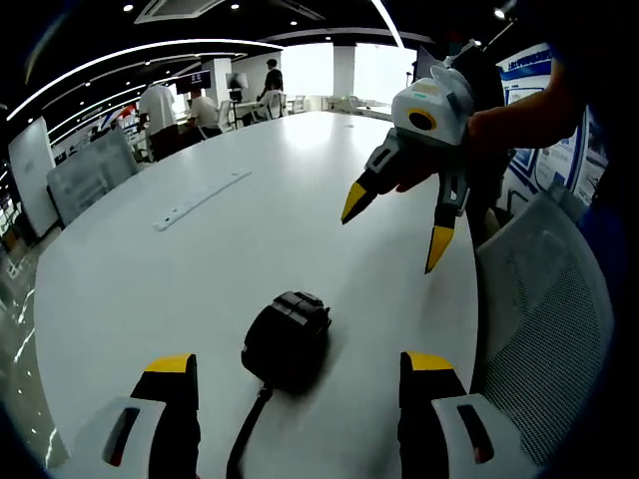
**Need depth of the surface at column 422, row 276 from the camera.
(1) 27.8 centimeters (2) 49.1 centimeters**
1

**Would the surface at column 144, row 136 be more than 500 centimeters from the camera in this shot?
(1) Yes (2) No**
2

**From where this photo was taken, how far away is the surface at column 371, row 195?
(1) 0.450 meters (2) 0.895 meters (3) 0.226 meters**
3

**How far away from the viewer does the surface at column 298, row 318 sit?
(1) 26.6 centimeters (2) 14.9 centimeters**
2

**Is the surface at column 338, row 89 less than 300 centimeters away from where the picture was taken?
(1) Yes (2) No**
2

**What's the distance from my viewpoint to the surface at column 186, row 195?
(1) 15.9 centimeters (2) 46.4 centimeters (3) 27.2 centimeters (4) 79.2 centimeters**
2

